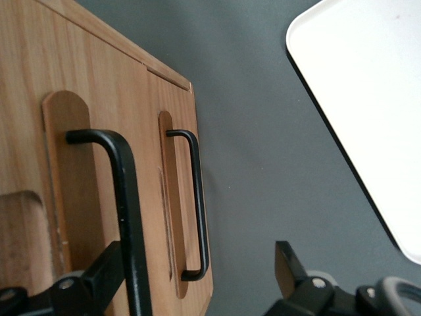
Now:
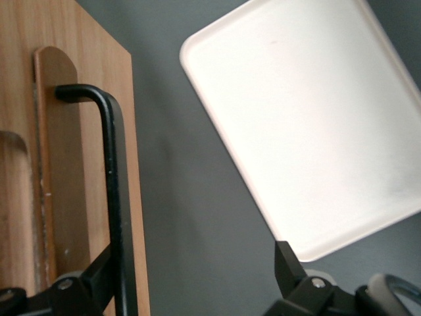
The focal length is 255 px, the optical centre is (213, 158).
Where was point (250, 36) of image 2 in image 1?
[368, 12]
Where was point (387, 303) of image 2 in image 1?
on the gripper
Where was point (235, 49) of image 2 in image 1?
[349, 29]
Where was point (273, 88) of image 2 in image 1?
[394, 71]
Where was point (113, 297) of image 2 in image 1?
on the gripper
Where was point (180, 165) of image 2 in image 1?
[282, 158]
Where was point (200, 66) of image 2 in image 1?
[306, 50]
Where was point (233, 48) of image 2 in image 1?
[347, 27]
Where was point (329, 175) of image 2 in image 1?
out of view
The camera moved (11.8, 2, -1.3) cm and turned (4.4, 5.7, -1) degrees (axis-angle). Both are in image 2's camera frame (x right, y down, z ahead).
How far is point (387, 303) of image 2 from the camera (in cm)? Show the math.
In image 1: it moves with the camera, so can't triangulate
Estimated depth: about 8.3 cm
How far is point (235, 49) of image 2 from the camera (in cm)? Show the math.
In image 1: (349, 29)
Lens distortion: small
Without the rotation = (349, 29) rotated by (-4.4, -5.7, 1) degrees = (316, 60)
Disparity in x = 316 - 235 = 81 px
Pixels from centre = 316 - 213 = 103 px
Depth = (focal length * move right - pixels from centre * move ahead) / disparity = (255 * 11.8 - 103 * (-1.3)) / 81 = (3009 - (-133.9)) / 81 = 3142.9 / 81 = 38.8 cm
